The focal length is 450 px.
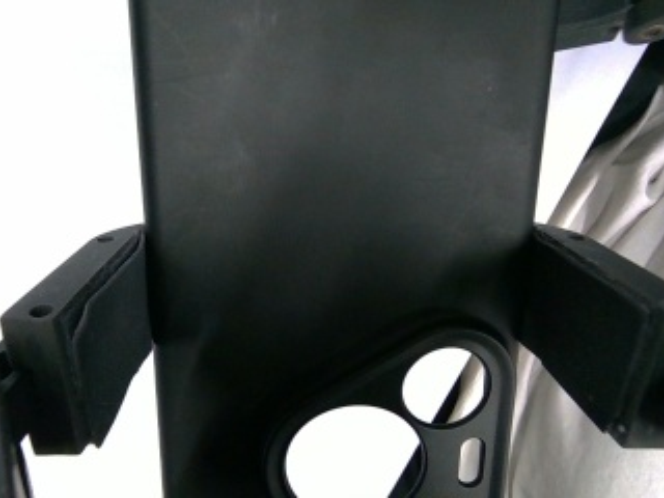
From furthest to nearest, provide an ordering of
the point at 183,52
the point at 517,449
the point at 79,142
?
the point at 517,449 > the point at 79,142 > the point at 183,52

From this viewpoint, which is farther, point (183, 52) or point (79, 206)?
point (79, 206)

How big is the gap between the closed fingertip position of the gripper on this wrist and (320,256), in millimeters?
34

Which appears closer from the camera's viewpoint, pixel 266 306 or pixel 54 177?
pixel 266 306

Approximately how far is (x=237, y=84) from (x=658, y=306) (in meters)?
0.070

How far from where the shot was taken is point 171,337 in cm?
8.3

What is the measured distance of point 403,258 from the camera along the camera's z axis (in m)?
0.083

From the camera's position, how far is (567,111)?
0.672ft

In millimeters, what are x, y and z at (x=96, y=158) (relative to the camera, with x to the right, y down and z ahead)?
(-83, -32, 154)

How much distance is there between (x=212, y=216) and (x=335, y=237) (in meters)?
0.022

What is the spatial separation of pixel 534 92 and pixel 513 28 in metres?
0.011

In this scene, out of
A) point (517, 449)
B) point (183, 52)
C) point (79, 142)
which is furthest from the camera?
point (517, 449)

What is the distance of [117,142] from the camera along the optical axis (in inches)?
6.11

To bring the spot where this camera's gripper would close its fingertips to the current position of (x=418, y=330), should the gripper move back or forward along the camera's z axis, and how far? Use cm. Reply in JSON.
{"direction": "back", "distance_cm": 2.9}

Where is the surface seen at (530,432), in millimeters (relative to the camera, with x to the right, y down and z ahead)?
(116, 108, 270)

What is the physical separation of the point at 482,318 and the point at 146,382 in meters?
0.144

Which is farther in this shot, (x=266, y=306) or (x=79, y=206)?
(x=79, y=206)

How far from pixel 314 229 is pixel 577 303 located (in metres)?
0.046

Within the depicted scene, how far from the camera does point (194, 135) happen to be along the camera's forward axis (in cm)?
7.5

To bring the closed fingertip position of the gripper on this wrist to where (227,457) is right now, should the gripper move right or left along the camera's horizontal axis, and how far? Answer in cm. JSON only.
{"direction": "left", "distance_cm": 2.4}

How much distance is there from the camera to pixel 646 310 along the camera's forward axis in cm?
6.4

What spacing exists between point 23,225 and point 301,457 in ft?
0.498

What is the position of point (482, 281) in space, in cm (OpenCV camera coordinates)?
(2.8, 0.6, 8.6)

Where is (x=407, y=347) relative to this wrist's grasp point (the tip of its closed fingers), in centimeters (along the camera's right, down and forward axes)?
(1.1, 1.1, -3.0)

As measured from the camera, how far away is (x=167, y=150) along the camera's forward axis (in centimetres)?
7.5

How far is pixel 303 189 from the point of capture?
0.256ft

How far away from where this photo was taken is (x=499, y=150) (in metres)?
0.081
